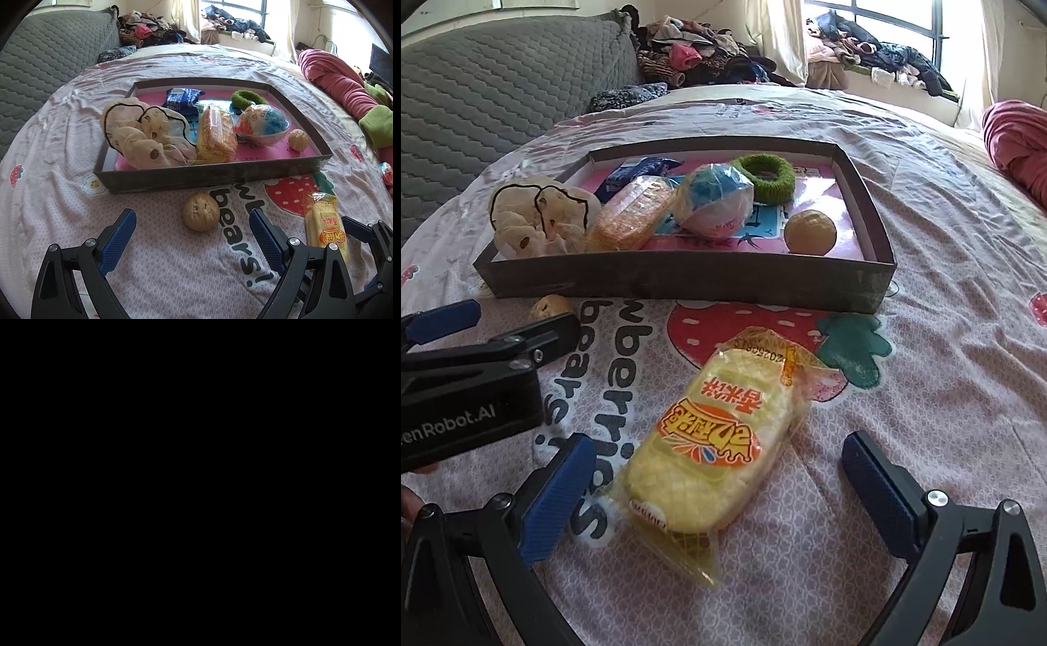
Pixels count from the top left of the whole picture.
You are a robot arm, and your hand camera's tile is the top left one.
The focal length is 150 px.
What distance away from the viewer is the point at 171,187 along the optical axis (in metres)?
0.149

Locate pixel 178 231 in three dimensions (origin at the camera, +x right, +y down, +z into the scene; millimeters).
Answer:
(-14, 56, 126)

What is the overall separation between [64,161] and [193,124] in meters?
0.206

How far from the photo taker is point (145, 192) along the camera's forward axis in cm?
14.9

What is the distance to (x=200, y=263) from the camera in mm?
106

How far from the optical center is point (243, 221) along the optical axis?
134 mm

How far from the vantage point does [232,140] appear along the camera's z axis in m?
0.158

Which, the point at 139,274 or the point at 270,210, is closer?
the point at 139,274

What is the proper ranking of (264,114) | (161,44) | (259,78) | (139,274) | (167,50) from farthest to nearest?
(161,44) > (167,50) > (259,78) > (264,114) > (139,274)

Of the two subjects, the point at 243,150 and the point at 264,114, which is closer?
the point at 264,114

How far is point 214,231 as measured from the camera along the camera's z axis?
128 mm

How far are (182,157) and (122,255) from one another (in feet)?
0.357

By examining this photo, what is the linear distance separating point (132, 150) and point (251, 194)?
0.127m

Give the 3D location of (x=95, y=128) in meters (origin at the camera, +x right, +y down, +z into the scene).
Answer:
(-0.167, -0.068, 0.212)

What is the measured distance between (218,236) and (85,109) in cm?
34.0

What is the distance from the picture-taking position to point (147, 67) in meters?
0.403

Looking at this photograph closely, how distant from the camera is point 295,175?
16.6 centimetres

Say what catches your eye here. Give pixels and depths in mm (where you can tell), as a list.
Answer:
- bedspread [159, 257]: 108 mm
- box [210, 173]: 140 mm
- round tan walnut [200, 211]: 120 mm
- window [242, 9]
